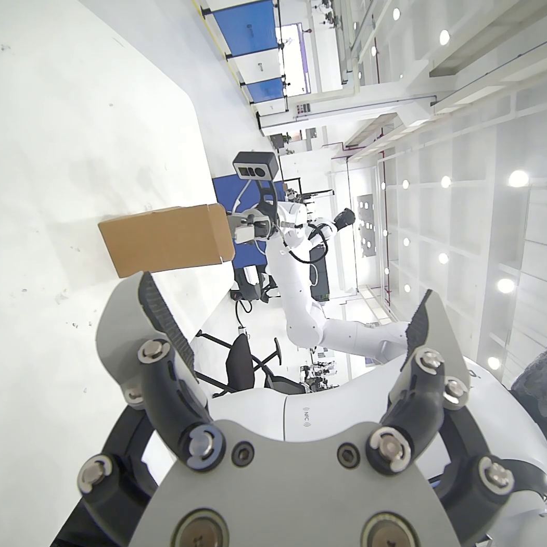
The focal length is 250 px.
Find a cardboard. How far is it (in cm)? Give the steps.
Location: (179, 237)
Edges: (107, 248), (230, 230)
Apparent size = √((230 - 107)² + (248 - 230)²) = 124 px
True size ≈ 17.2 cm
Depth = focal length × true size / apparent size = 250 × 17.2 / 124 = 34.7 cm
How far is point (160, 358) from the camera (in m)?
0.072
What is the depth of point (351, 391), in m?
0.481
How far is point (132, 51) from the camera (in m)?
0.442
